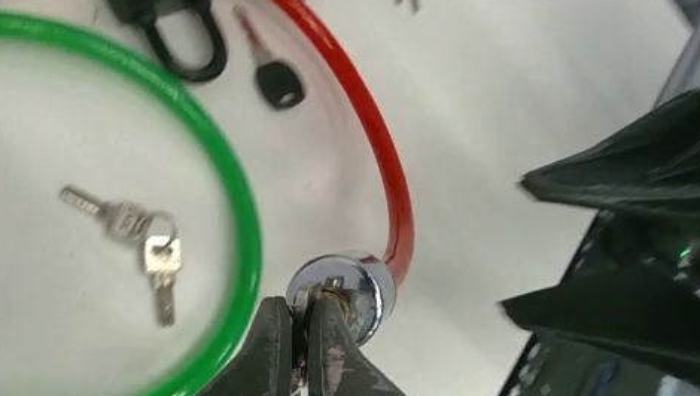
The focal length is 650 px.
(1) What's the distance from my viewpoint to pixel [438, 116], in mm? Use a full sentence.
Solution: Along the camera's viewing axis, pixel [438, 116] is 425 millimeters out.
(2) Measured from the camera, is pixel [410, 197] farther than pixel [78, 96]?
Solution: Yes.
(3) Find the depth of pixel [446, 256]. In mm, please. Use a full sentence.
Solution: From where the picture was taken, pixel [446, 256] is about 395 millimeters away.
